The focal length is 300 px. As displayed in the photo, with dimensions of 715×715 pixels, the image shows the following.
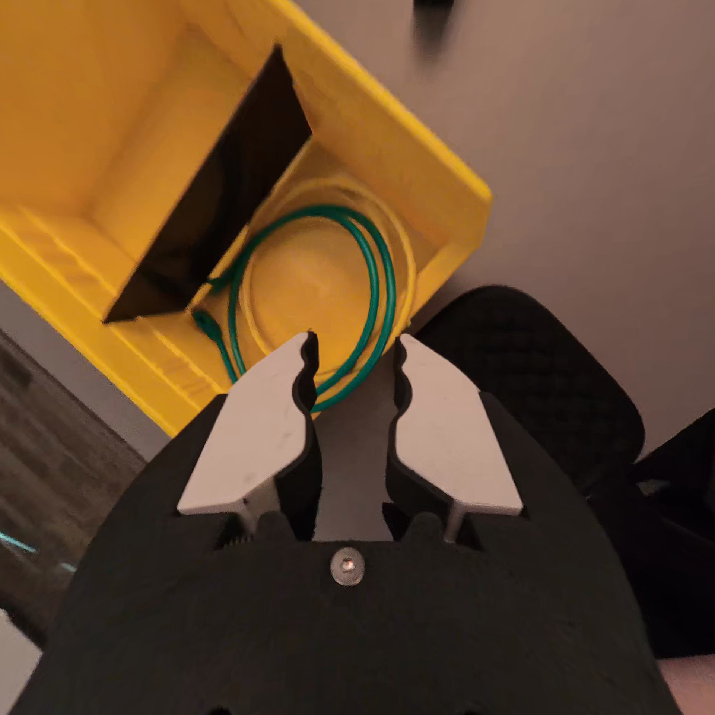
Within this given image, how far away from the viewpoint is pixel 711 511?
35.0 cm

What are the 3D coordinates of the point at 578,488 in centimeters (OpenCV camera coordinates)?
(16.9, 10.0, 23.0)

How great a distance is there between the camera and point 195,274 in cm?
24.5

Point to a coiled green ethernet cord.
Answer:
(390, 280)

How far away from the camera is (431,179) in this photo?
153 mm

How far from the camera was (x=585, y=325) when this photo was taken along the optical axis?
0.23 meters

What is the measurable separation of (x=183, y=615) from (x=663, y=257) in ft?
1.02

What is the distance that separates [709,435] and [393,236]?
41.2cm

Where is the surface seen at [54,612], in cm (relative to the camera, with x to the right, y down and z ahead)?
(-154.6, 129.7, 152.8)

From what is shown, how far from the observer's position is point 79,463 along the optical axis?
4.304ft

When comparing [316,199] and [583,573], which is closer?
[583,573]

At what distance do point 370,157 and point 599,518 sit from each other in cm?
43.8

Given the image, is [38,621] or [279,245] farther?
[38,621]

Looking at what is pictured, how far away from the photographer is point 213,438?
7.8cm

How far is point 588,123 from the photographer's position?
0.20 metres

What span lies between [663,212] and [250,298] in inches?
12.34

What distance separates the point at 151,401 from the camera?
0.19 m

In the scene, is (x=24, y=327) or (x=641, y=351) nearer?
(x=641, y=351)

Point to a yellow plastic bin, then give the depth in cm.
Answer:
(387,127), 14.5 cm
